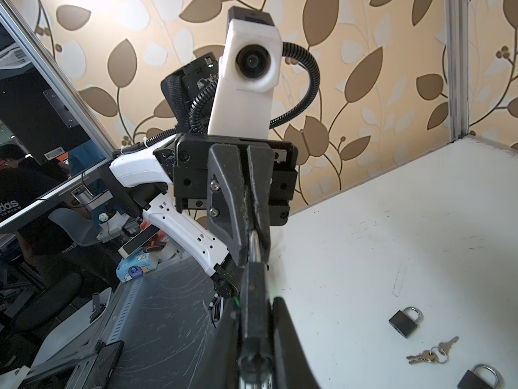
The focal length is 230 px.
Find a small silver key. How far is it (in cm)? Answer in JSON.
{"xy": [426, 357], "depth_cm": 34.8}
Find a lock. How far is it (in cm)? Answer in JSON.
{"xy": [404, 323], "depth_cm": 39.0}
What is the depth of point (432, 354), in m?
0.349
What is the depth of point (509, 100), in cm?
57.6
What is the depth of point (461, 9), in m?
0.590
